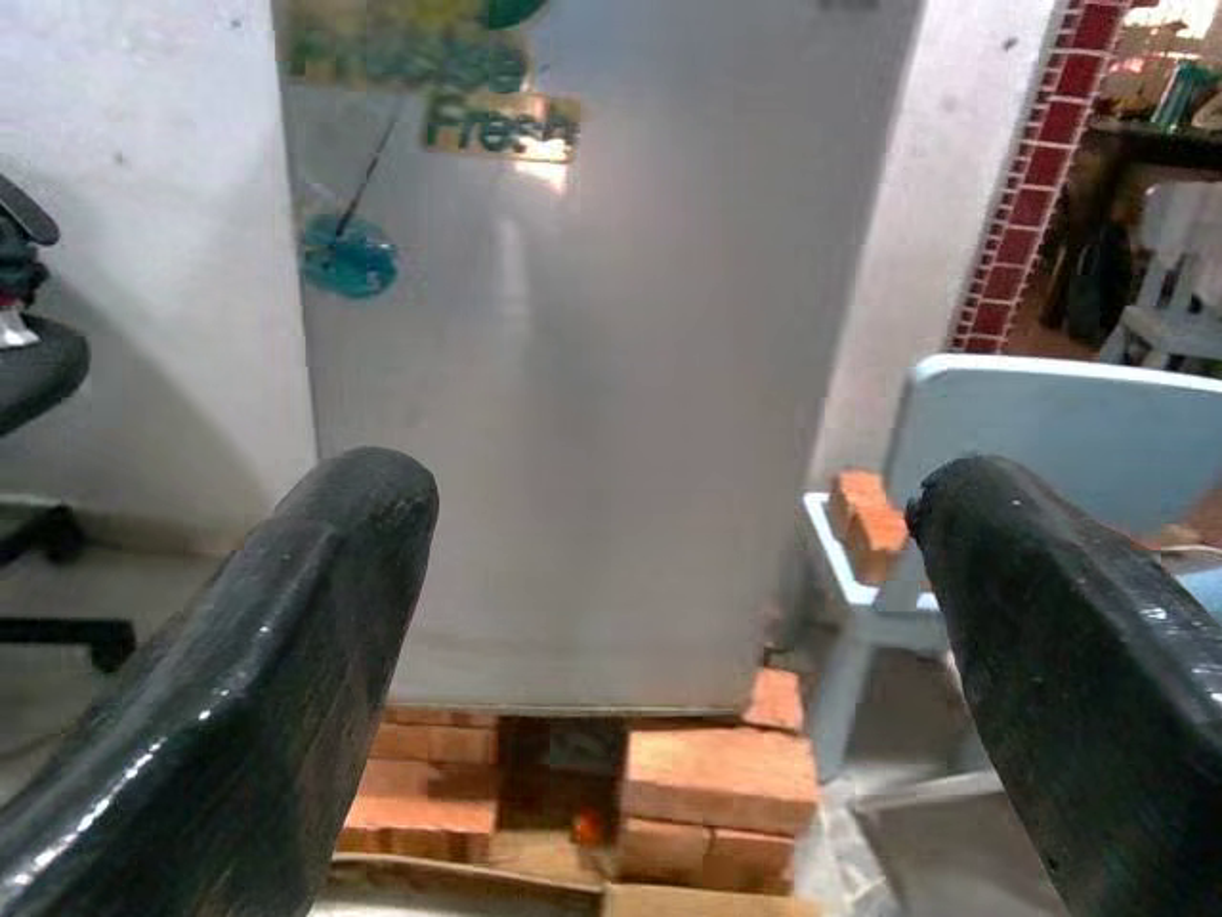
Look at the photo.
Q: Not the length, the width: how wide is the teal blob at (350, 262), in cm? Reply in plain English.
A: The width of the teal blob at (350, 262) is 7.4 centimetres.
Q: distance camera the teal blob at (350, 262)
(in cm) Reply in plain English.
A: The distance between the lens and the teal blob at (350, 262) is 60.3 centimetres.
